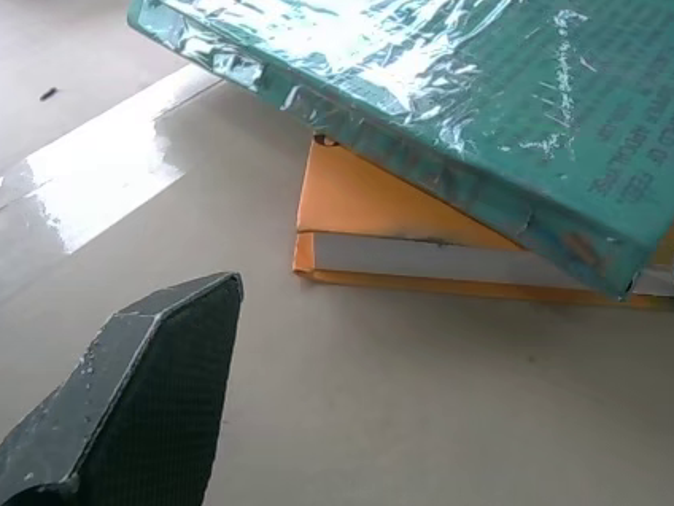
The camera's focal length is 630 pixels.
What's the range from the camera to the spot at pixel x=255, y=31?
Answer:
about 25.9 centimetres
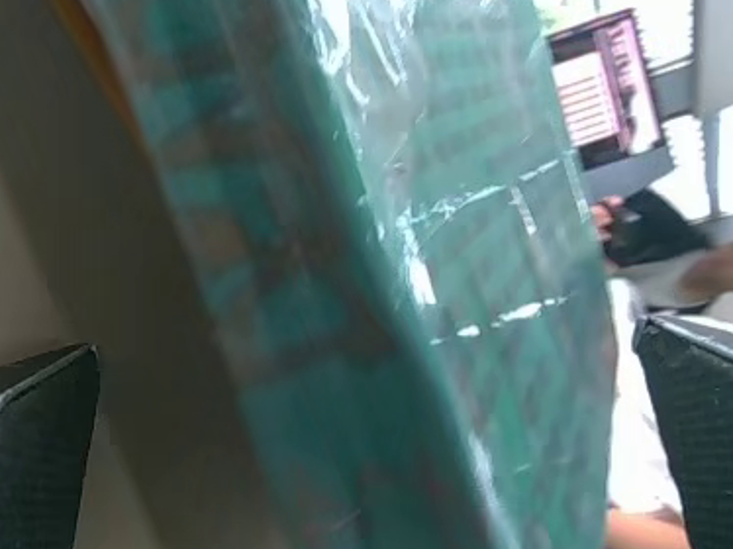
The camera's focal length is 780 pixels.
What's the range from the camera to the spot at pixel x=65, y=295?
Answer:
about 10.7 centimetres
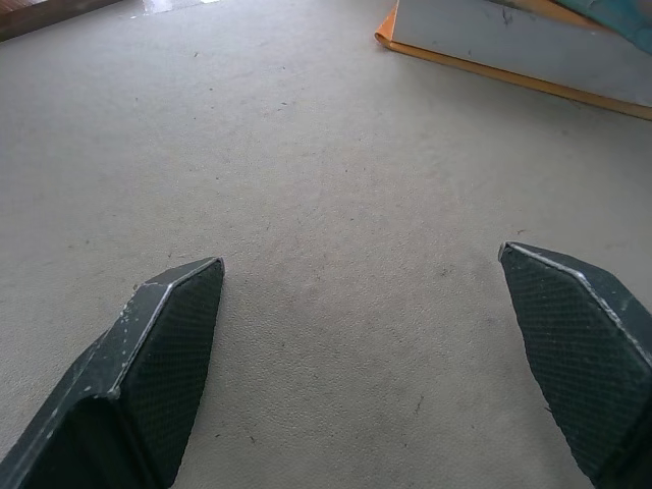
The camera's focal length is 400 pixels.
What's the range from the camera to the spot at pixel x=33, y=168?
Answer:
about 12.2 centimetres
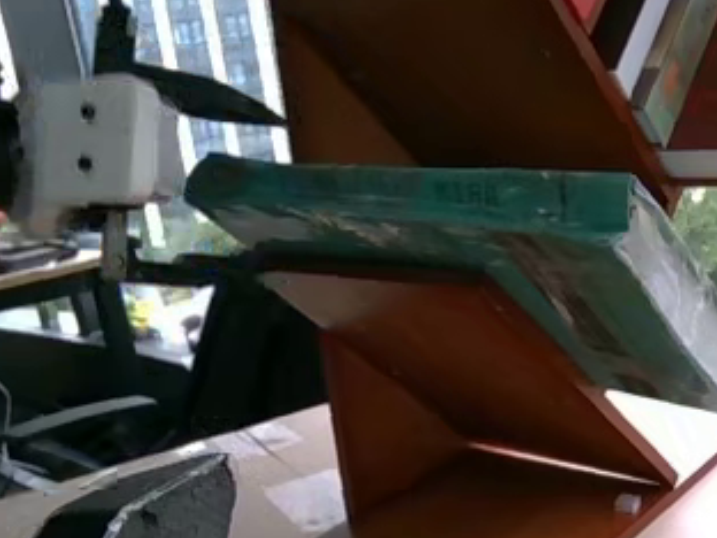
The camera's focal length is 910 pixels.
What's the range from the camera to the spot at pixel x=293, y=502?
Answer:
about 61.6 centimetres
